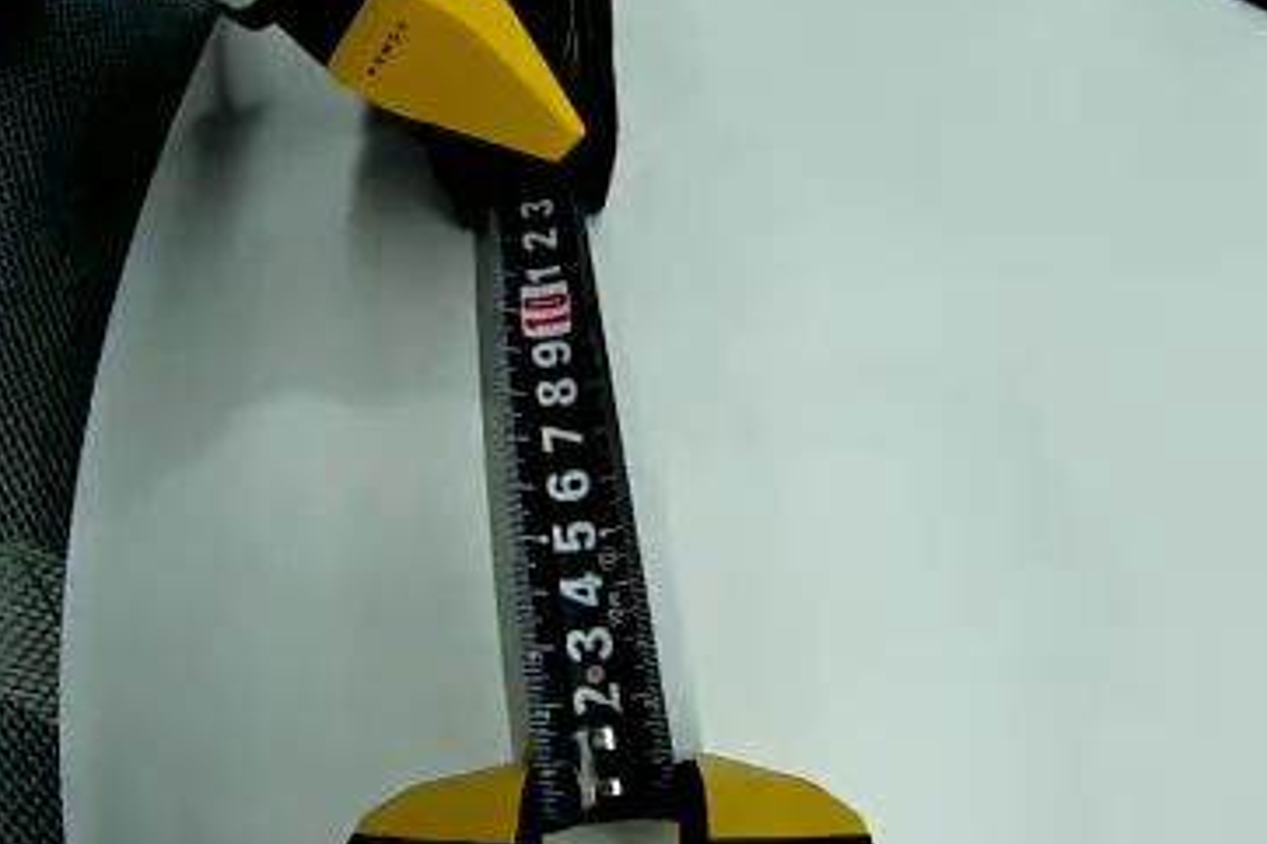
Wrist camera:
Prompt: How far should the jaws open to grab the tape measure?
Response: About 2.4 centimeters.

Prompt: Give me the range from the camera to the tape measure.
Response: Around 12.1 centimeters.

